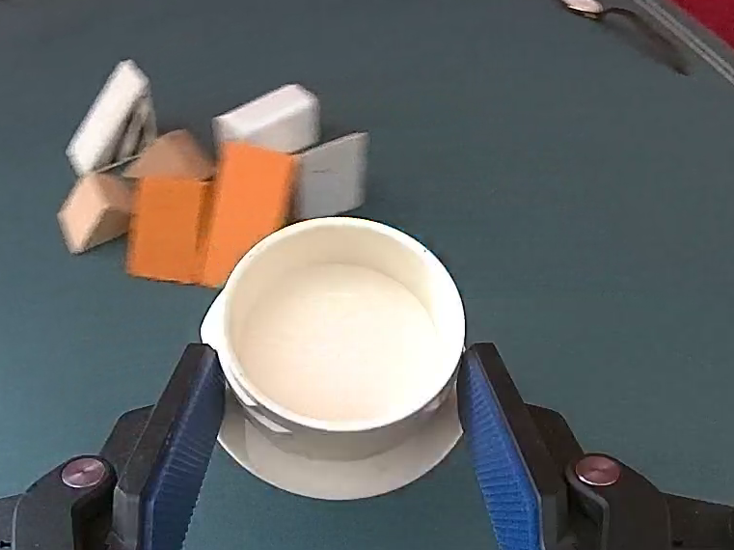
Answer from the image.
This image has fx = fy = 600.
If a scanner read this picture from top to bottom, which of the white cup or the grey-white block @ (329,175) would get scanned last? the white cup
Counting pixel rows from the top of the image, which of the white cup or the grey-white block @ (329,175) has the higher row index? the white cup
